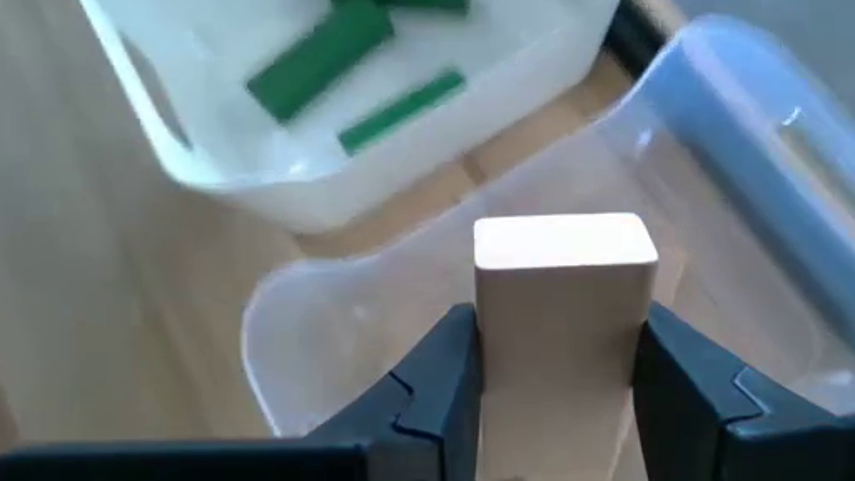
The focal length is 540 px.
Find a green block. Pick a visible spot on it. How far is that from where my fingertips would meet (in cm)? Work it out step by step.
Where the fingertips would meet: pixel (549, 325), depth ≈ 10.9 cm
Green block: pixel (356, 29), depth ≈ 26.9 cm
Forward = object depth - fingertip depth = 26.9 - 10.9 = 16.0 cm
Right of the fingertips ≈ -8.0 cm
Down from the fingertips ≈ -12.0 cm
Straight-line distance = √(forward² + right² + down²) = √(16.0² + (-8.0)² + (-12.0)²) = 21.5 cm
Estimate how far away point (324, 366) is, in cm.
23.5
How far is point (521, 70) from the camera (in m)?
0.228
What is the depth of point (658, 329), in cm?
9.0
